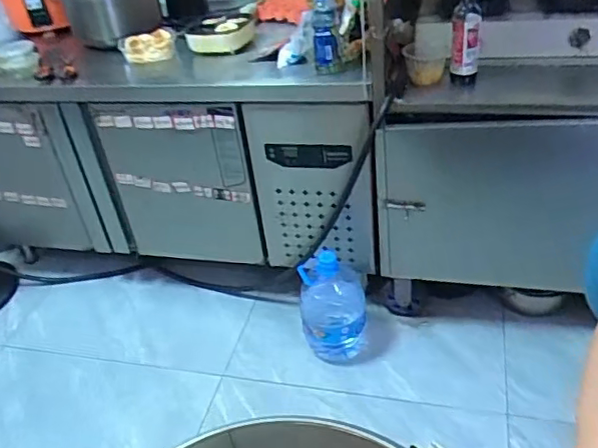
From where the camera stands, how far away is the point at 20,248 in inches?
85.61

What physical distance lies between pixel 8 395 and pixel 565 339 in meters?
1.642

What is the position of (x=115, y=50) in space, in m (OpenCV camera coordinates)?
(-0.576, -0.546, 1.810)

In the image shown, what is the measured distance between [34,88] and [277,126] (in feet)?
2.332

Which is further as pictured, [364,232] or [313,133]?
[364,232]

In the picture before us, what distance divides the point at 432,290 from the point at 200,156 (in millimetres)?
834

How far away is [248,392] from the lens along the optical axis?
1.629 metres

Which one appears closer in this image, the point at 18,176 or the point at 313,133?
the point at 313,133

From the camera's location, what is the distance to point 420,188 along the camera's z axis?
146.2cm

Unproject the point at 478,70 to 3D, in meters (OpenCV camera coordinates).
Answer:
(0.441, -0.378, 1.429)

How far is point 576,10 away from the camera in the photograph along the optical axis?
4.832 feet

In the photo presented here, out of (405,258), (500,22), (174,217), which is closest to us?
(500,22)

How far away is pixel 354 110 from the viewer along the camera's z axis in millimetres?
1430

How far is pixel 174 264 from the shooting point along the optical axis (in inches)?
80.71

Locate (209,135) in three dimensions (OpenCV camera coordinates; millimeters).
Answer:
(-248, -247, 1608)

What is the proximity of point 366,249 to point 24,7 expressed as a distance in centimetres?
140.9

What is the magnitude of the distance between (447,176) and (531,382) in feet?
1.986

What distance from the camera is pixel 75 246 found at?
2054 mm

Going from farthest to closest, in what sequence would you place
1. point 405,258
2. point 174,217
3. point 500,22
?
point 174,217
point 405,258
point 500,22

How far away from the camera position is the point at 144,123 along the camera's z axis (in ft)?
5.325

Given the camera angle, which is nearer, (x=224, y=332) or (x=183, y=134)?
(x=183, y=134)

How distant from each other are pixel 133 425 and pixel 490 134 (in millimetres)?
1234

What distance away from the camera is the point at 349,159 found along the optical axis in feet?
5.060
